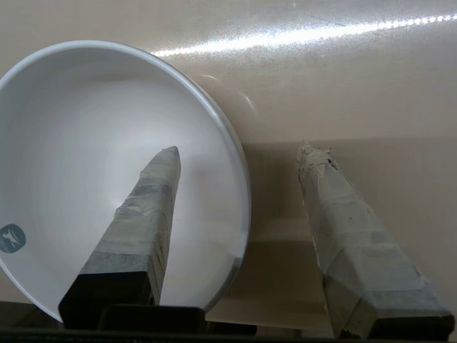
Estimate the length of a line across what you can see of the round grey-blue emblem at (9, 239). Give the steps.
Actual size ≈ 1.2 cm
Edges: (2, 227), (17, 250)
Apparent size = √((17 - 2)² + (250 - 227)²) = 27 px
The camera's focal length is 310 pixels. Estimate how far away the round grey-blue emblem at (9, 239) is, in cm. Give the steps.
Distance from the camera = focal length · actual size / apparent size = 310 · 1.2 / 27 = 13.8 cm
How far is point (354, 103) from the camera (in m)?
0.146
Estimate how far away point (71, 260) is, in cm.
14.1
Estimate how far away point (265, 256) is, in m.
0.173
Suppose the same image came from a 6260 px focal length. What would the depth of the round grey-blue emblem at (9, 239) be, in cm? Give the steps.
Distance from the camera = focal length · actual size / apparent size = 6260 · 1.2 / 27 = 278.2 cm
